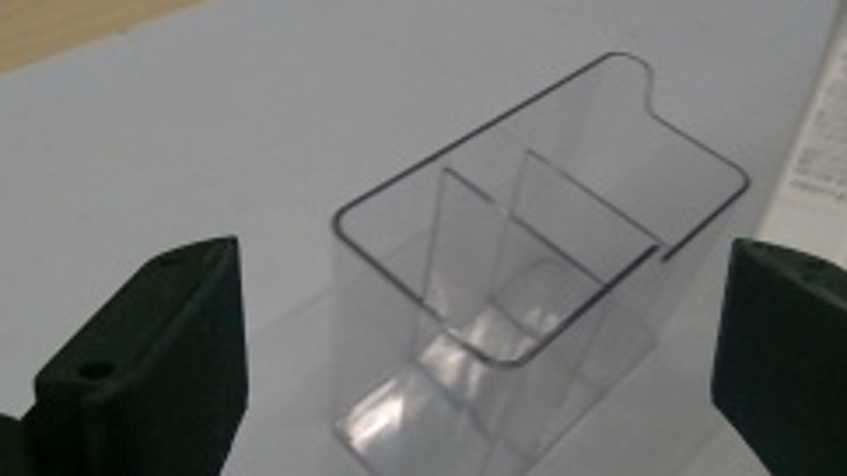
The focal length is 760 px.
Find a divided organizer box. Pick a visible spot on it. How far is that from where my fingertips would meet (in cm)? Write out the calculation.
Where the fingertips would meet: at (503, 327), depth ~ 11.2 cm
Divided organizer box: at (519, 253), depth ~ 24.5 cm
Forward = object depth - fingertip depth = 24.5 - 11.2 = 13.3 cm
Right of the fingertips ~ 1.8 cm
Down from the fingertips ~ -1.6 cm
Total distance = sqrt(forward**2 + right**2 + down**2) = sqrt(13.3**2 + 1.8**2 + (-1.6)**2) = 13.5 cm
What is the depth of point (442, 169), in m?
0.213
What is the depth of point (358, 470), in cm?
25.7
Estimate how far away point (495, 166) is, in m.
0.231
